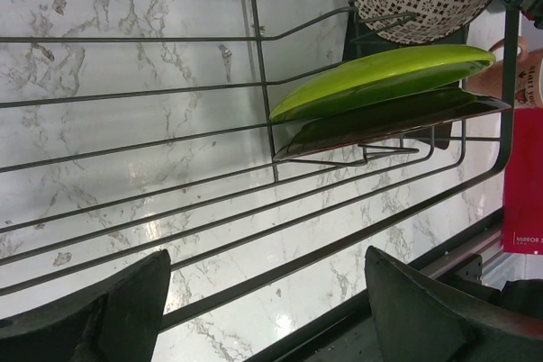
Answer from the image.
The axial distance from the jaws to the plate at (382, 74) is 91mm.
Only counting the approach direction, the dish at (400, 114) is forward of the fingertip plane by 83mm.
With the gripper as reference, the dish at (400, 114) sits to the right.
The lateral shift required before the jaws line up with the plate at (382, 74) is 60mm to the right.
